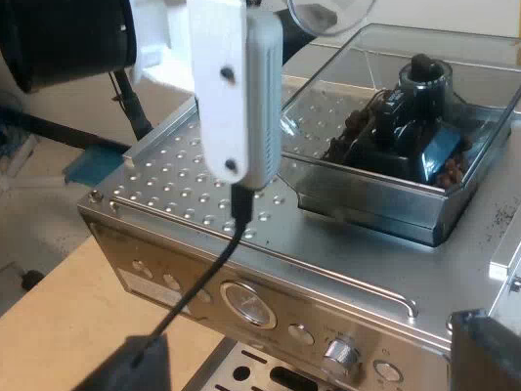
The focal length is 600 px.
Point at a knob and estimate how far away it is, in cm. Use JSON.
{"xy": [341, 358], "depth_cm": 36.3}
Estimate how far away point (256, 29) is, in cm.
24.0
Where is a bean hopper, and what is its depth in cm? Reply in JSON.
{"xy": [415, 206], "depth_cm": 33.1}
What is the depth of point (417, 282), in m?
0.34
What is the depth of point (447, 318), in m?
0.32
